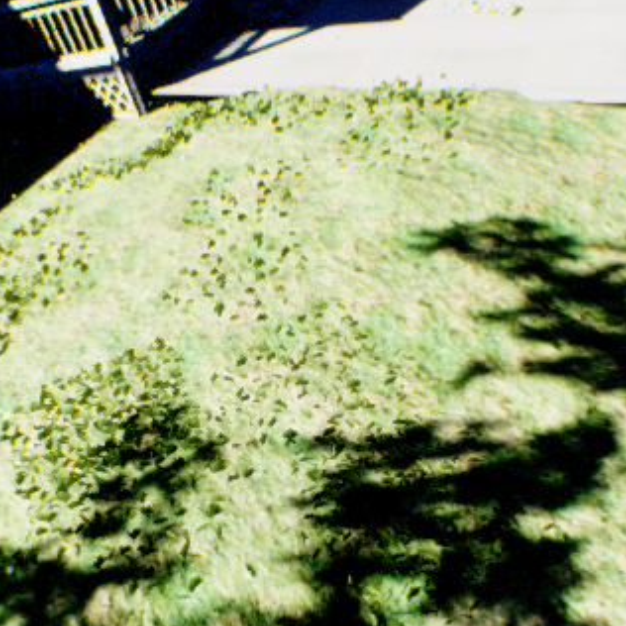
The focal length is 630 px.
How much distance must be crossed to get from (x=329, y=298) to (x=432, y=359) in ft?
3.66

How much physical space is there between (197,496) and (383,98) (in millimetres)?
6417

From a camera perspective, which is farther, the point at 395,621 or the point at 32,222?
the point at 32,222

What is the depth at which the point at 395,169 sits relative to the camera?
747 centimetres

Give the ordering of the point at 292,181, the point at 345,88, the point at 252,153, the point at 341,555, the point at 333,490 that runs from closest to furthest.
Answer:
the point at 341,555 → the point at 333,490 → the point at 292,181 → the point at 252,153 → the point at 345,88

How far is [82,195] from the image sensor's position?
30.0 ft

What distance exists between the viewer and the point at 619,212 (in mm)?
6939

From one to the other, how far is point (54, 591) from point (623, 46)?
960 centimetres

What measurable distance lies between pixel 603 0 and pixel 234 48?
593 cm

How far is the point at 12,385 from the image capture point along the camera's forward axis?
5.95 metres

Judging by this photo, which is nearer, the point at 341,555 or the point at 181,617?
the point at 181,617

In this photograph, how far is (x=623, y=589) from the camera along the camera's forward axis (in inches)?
155

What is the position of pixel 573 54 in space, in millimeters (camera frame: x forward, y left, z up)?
(9669, -3396, 3311)

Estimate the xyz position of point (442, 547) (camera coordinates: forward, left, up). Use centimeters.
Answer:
(425, -88, -162)

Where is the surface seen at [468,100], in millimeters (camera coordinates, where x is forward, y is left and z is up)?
(8798, -1874, 2548)

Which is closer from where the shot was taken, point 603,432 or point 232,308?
point 603,432

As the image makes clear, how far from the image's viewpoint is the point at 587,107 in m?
8.69

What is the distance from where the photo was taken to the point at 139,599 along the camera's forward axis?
12.9 feet

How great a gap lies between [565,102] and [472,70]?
1576mm

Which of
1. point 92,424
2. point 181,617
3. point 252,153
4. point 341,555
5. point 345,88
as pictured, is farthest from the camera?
point 345,88

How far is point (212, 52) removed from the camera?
41.3 ft

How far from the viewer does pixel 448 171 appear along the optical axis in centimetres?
732

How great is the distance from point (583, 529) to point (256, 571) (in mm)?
2237
